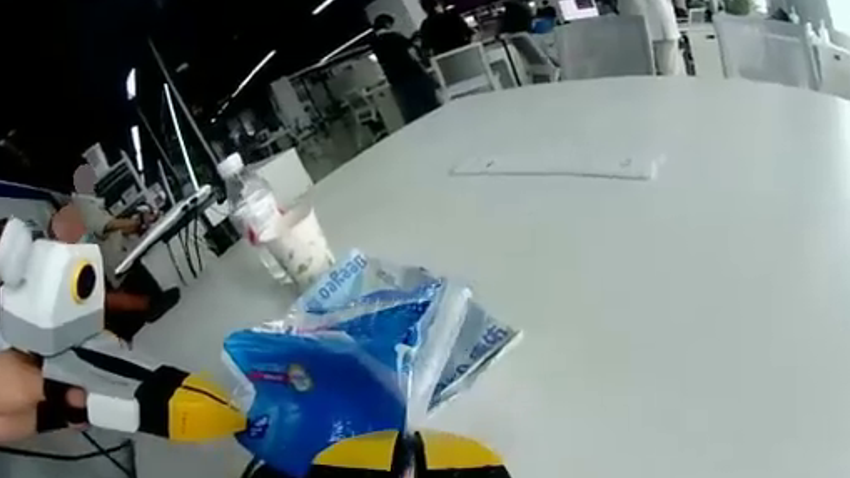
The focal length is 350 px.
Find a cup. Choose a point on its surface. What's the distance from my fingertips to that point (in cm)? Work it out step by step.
Where the fingertips would meet: pixel (431, 419), depth ≈ 12.8 cm
Cup: pixel (296, 241), depth ≈ 34.6 cm
Ahead = object depth - fingertip depth = 34.6 - 12.8 = 21.8 cm
Right of the fingertips ≈ -11.9 cm
Down from the fingertips ≈ -9.0 cm
Total distance = √(ahead² + right² + down²) = √(21.8² + (-11.9)² + (-9.0)²) = 26.4 cm
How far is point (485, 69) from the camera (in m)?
2.44
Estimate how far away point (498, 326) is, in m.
0.21
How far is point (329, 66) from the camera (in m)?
4.70
